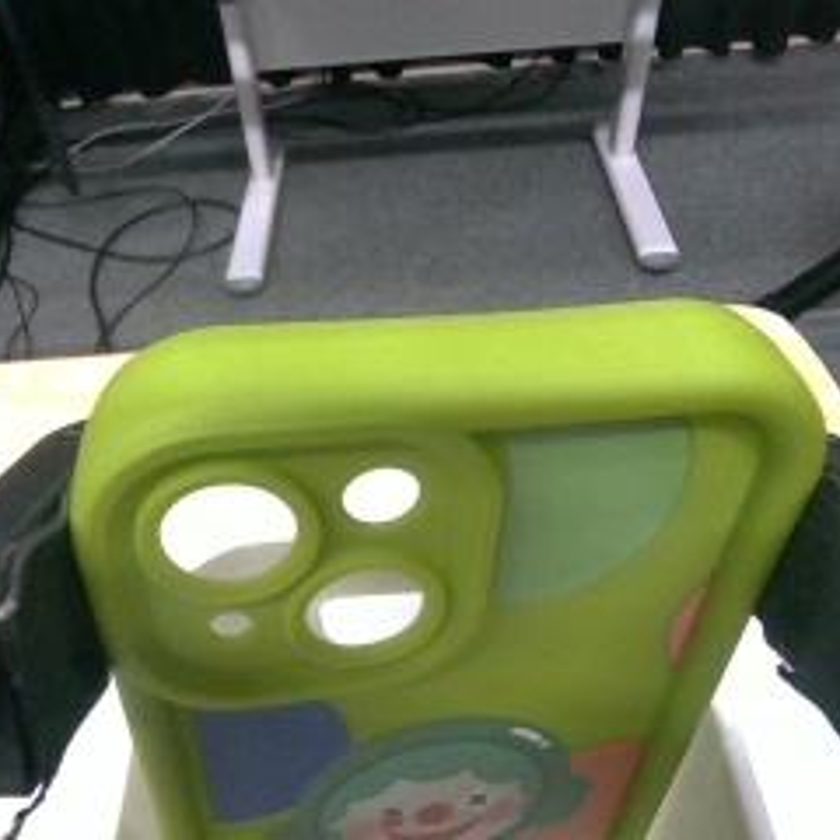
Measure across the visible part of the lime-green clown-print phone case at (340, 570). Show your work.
Physical span ≈ 7.1 cm
Edge pixels: (85, 570), (768, 570)
Apparent span = 768 − 85 = 683 px
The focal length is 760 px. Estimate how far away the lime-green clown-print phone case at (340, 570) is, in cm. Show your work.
Depth = focal length × physical span / apparent span = 760 × 7.1 / 683 = 7.9 cm
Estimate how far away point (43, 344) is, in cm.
135.6
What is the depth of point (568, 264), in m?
1.39
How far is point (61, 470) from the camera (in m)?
0.08
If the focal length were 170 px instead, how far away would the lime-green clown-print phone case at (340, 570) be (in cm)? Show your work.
Depth = focal length × physical span / apparent span = 170 × 7.1 / 683 = 1.8 cm
